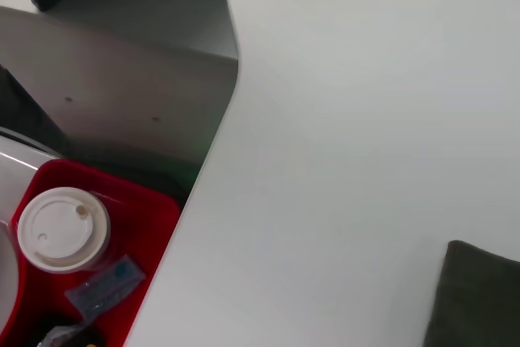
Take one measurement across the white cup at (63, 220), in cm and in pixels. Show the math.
Actual size: about 8.5 cm
Opposite edges: (63, 187), (63, 273)
Size in pixels = 273 - 187 = 86 px
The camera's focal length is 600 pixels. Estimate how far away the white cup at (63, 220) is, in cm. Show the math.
Distance = focal length * actual size / size in pixels = 600 * 8.5 / 86 = 59.3 cm
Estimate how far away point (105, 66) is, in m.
0.551
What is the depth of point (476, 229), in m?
0.261
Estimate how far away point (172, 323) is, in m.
0.236
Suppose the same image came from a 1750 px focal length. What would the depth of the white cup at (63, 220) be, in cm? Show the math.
Distance = focal length * actual size / size in pixels = 1750 * 8.5 / 86 = 173.0 cm
